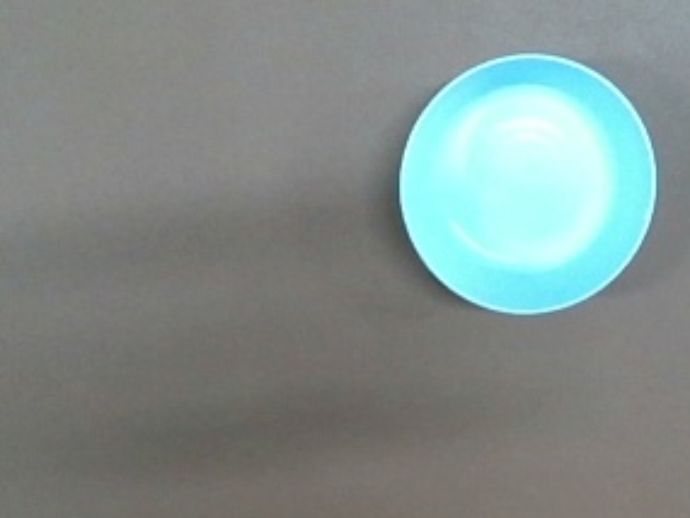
Operator: From the viewpoint of this shot, is pixel (335,85) under 20 centimetres away?
Robot: No.
Operator: Need depth of pixel (306,424) from the camera. Round it. Write numbers in words.
Robot: Fifty-two centimetres.
Operator: distance from camera to pixel (47,269)? Round it. Write numbers in words.
Robot: Fifty-three centimetres.
Operator: Say how far pixel (478,211) is from pixel (306,424). Round it. Write numbers in words.
Robot: Fifteen centimetres.
Operator: Please report the distance between the lens and pixel (478,211). Round it. Write numbers in words.
Robot: Forty-eight centimetres.
Operator: Taking 30 centimetres as the threshold, is pixel (119,274) beyond it from the camera?
Robot: Yes.
Operator: How far is pixel (318,163) from me, looking through this camera? Round it. Write numbers in words.
Robot: Forty-nine centimetres.
Operator: Looking at this photo, what's the depth of pixel (652,10)? Round it. Write numbers in words.
Robot: Forty-six centimetres.
